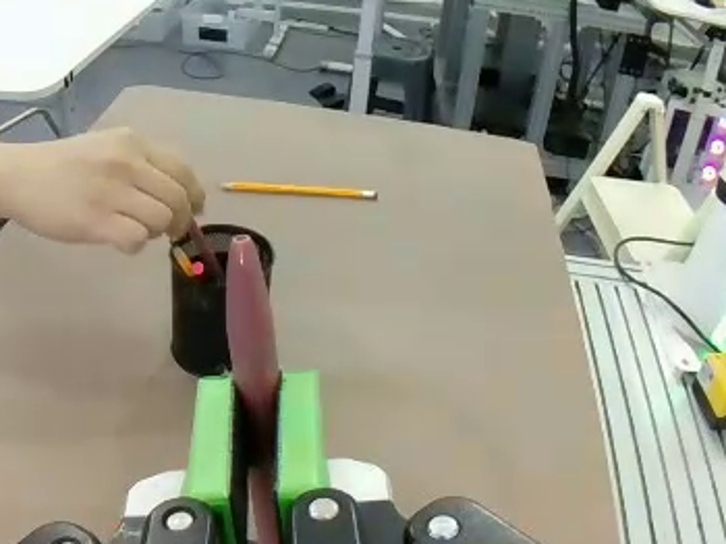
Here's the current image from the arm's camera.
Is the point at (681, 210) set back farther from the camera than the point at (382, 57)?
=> no
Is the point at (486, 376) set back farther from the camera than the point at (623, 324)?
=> no
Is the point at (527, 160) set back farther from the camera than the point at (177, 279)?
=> yes
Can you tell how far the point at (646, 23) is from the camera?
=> 2403mm
